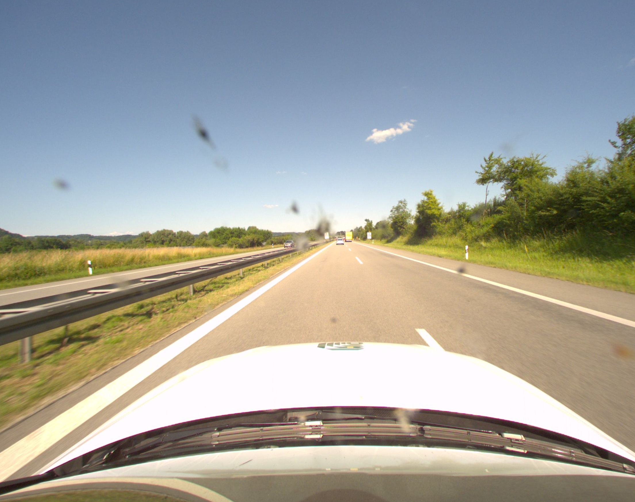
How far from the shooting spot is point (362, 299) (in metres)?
6.81

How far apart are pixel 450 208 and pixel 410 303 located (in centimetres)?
3748

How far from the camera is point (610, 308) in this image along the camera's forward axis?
524 cm

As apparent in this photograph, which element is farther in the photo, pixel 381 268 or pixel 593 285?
pixel 381 268

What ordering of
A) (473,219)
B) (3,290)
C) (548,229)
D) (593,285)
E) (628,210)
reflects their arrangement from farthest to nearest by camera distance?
(473,219) → (548,229) → (3,290) → (628,210) → (593,285)

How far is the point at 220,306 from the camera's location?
22.1 feet

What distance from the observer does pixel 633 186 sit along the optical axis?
10435 millimetres

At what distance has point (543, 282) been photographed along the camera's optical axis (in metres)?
8.34

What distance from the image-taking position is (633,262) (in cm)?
936

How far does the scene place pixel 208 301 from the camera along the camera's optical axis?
7.02 metres

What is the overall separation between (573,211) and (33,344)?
2030cm

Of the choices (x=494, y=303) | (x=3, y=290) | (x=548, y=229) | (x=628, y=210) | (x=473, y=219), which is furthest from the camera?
(x=473, y=219)

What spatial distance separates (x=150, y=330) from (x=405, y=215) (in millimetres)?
54434

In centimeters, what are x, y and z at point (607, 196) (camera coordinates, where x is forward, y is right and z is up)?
(1098, 1245, 228)

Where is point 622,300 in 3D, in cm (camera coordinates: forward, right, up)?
(585, 686, -110)

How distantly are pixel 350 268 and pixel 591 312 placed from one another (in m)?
9.38

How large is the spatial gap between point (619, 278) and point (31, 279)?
2923 cm

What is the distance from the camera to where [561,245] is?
530 inches

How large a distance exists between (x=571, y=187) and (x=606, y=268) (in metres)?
5.60

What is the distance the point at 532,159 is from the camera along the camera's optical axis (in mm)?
20906

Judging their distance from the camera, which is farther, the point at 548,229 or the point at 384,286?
the point at 548,229

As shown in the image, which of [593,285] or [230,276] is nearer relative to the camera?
[593,285]

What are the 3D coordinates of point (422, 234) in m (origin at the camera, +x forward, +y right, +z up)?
(41.07, 16.03, 2.53)
